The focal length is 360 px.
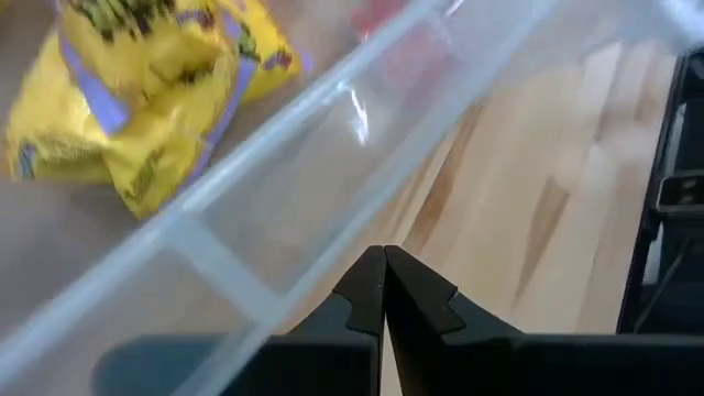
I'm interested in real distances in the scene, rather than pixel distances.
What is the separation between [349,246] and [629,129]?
34.2cm

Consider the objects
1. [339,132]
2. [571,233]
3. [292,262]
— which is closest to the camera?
[292,262]

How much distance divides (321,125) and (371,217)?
0.07 meters

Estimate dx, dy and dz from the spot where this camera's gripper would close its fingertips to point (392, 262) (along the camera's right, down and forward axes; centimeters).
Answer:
(0.0, -0.3, -1.8)

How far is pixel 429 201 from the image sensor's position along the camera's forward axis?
0.801 feet

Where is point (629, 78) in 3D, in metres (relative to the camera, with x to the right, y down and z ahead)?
(0.299, -0.133, 0.382)

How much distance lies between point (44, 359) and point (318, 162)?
0.523ft

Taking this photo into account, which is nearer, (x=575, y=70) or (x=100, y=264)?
(x=100, y=264)

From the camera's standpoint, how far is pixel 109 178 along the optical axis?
16.6 centimetres

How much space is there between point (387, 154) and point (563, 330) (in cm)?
20.1

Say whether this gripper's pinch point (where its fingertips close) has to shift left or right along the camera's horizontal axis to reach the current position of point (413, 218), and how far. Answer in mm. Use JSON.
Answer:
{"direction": "right", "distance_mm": 29}

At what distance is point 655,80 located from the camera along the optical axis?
405mm

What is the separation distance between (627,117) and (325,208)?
13.84 inches

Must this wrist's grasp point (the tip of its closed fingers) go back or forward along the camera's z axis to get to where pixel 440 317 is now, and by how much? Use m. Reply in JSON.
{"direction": "back", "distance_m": 0.046}

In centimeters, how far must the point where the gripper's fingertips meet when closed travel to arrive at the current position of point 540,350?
7.5

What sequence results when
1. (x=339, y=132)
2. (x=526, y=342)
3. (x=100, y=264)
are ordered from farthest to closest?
(x=339, y=132) > (x=100, y=264) > (x=526, y=342)

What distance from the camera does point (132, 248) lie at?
0.555ft

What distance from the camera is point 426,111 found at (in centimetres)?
25.8

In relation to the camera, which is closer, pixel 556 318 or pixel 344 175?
pixel 344 175

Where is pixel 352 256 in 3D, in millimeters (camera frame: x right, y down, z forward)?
(-1, 34, 214)

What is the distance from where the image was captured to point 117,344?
0.526ft

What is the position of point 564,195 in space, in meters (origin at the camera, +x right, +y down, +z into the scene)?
(0.181, -0.005, 0.305)

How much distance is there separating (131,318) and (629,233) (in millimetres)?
405

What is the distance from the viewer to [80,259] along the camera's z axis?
0.16 meters

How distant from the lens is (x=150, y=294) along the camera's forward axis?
0.17m

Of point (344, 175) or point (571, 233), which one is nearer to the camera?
point (344, 175)

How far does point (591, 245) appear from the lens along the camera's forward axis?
30.9 cm
